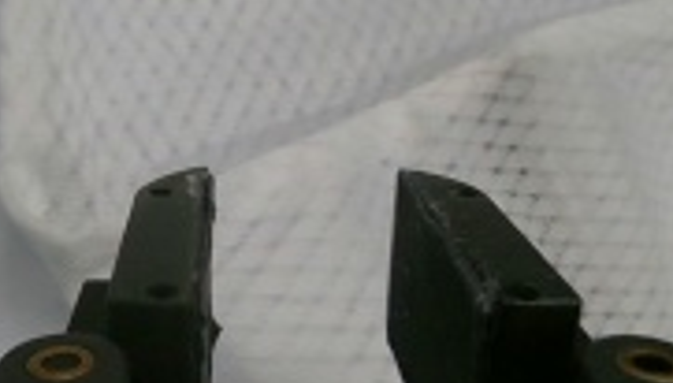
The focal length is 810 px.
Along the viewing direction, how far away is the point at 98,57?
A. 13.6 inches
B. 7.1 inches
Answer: B. 7.1 inches
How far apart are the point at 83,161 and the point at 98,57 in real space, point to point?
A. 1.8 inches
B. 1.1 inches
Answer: B. 1.1 inches
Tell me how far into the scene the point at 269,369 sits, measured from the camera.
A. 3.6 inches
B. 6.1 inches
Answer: B. 6.1 inches
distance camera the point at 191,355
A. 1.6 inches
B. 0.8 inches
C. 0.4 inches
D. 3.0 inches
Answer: D. 3.0 inches
